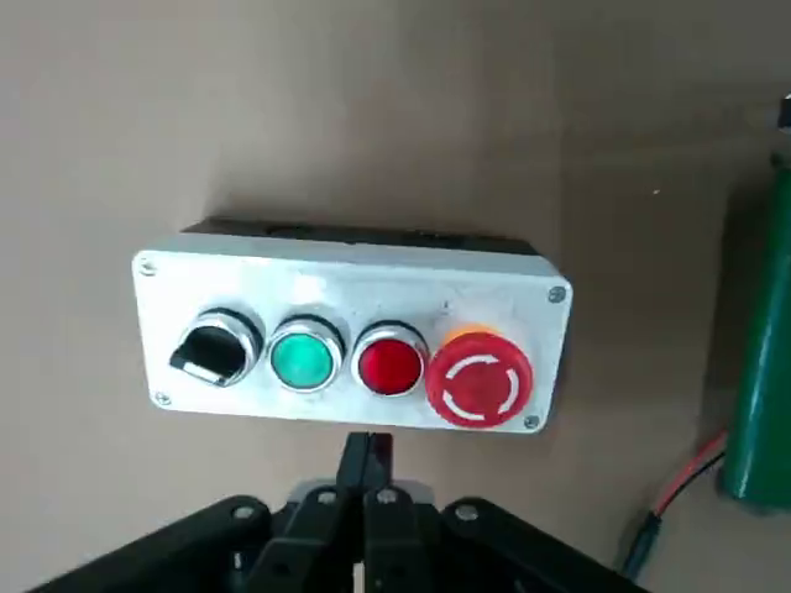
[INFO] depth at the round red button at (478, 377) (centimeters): 17.1
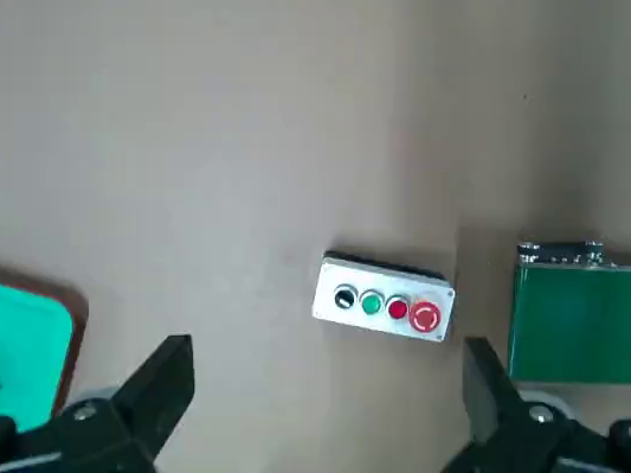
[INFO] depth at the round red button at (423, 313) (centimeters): 55.2
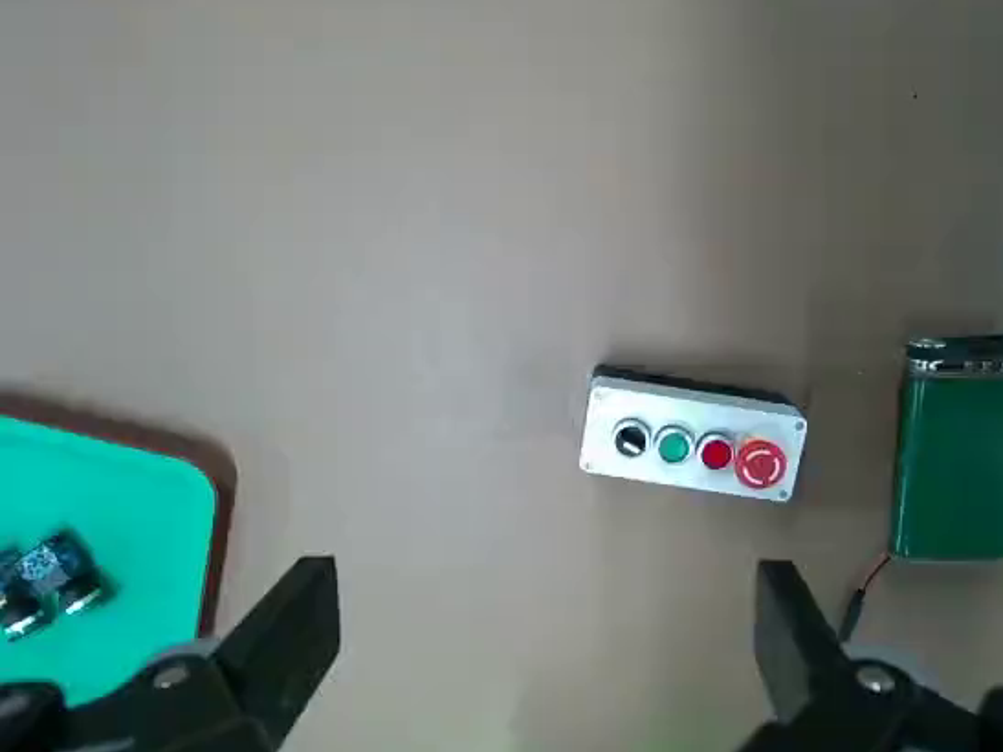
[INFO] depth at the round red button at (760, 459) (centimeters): 53.6
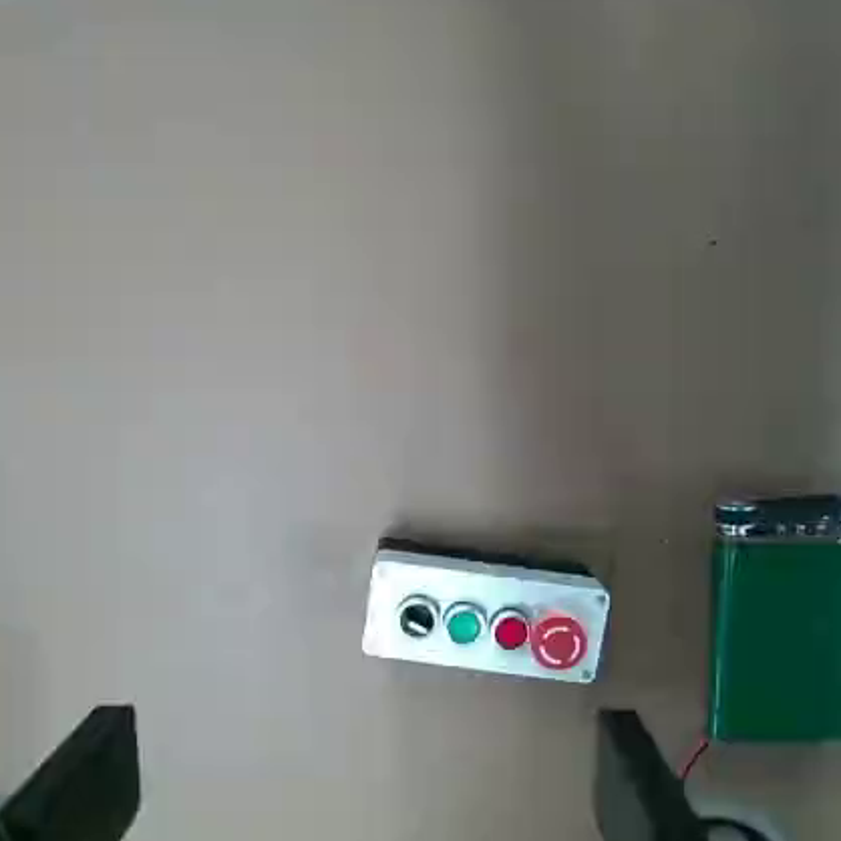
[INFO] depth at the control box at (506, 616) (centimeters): 54.7
